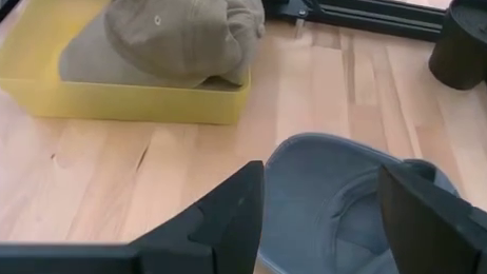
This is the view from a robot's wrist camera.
A curtain drawn across the picture starting from the left side would cover which first, the tan hat at [174, 35] or the grey-blue hat at [324, 246]?
The tan hat.

Were the wrist camera rolled upside down about its lens axis, would the grey-blue hat at [324, 246] show up to the right or left of the tan hat at [174, 35]?
Left.

For a loop over y counting up from 0 in top-left-origin pixel coordinates, which is reached first, the tan hat at [174, 35] or the grey-blue hat at [324, 246]?
The tan hat.

